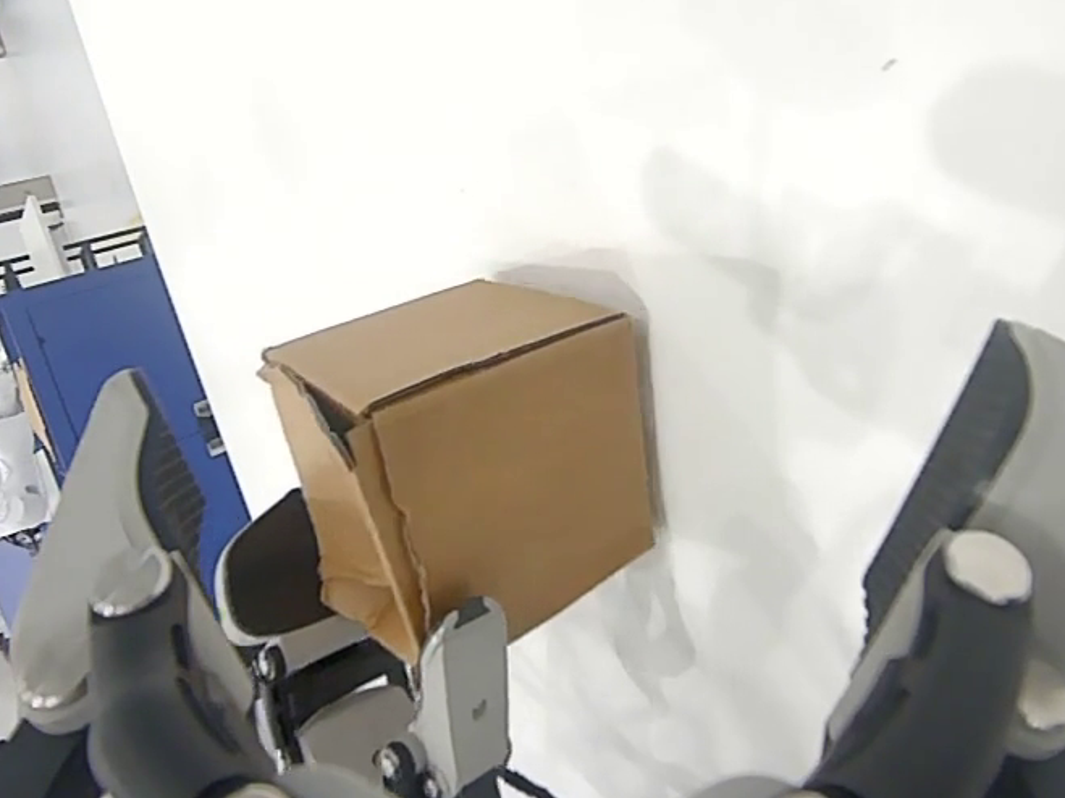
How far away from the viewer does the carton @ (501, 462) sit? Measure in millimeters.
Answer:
200 millimeters or so.
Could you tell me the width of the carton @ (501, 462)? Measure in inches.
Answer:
My estimate is 4.0 inches.
